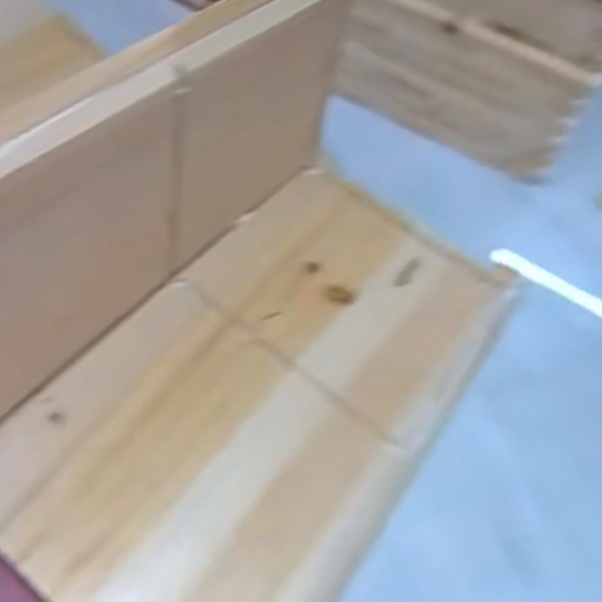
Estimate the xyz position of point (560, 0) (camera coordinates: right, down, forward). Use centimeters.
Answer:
(17.3, -20.2, 53.4)

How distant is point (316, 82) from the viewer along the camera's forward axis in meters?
0.53

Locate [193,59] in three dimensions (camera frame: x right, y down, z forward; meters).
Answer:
(-0.056, -0.128, 0.401)

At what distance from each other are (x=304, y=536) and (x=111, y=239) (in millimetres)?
207

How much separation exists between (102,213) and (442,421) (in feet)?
0.85

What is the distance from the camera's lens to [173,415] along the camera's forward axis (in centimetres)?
49.7

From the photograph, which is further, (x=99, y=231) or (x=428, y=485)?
(x=428, y=485)

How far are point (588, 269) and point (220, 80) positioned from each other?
0.34m

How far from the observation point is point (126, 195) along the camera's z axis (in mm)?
435

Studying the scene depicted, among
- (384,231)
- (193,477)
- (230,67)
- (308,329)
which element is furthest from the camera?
(384,231)

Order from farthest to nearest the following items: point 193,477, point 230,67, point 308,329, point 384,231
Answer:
point 384,231 → point 308,329 → point 193,477 → point 230,67

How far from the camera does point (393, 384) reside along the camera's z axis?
0.53 m

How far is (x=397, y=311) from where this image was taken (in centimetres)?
55.8

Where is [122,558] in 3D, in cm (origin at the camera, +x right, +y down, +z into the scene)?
(-10.2, 14.5, 44.9)

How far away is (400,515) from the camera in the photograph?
49.8 centimetres

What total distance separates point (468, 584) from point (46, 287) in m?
0.30

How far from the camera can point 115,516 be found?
0.46 m

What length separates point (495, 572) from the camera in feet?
1.62

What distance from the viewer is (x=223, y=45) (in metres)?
0.41

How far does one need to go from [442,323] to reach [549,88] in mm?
194

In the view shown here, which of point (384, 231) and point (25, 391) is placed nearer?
point (25, 391)

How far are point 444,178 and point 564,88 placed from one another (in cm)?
11.3

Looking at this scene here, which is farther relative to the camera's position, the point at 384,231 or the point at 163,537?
the point at 384,231
